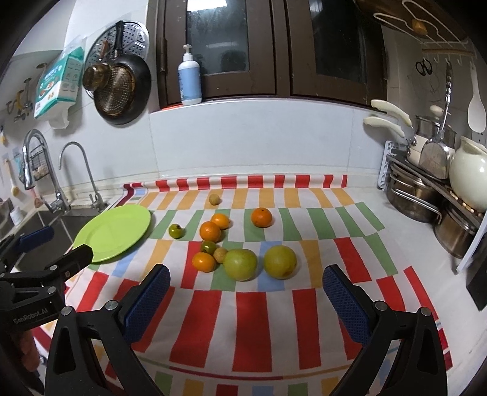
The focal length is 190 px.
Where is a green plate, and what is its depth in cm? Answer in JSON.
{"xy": [119, 227], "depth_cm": 38.2}
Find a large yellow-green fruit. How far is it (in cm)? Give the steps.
Location: (279, 259)
Opposite edges: (263, 262), (296, 262)
Apparent size = 296 - 263 = 33 px
True size ≈ 4.7 cm
Distance from the camera = focal length × true size / apparent size = 190 × 4.7 / 33 = 27.1 cm
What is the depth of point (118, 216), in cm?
41.9
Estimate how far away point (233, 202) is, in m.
0.473
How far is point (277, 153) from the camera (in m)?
0.504
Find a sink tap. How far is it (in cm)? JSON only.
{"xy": [97, 204], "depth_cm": 47.7}
